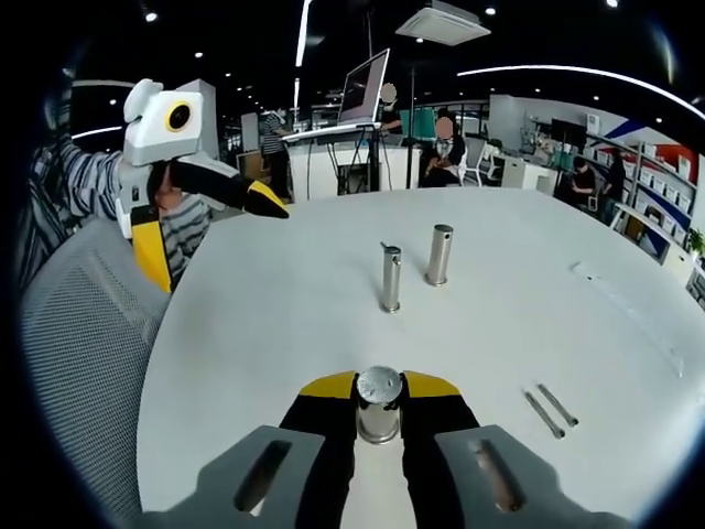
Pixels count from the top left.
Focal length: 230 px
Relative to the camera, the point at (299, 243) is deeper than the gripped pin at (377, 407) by 24.7 cm.
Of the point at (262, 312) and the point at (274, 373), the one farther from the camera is the point at (262, 312).
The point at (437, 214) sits 43.4 cm from the camera.
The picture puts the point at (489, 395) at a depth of 13.3 cm.
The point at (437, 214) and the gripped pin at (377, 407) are 40.7 cm apart.
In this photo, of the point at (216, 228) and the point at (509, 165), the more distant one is the point at (509, 165).
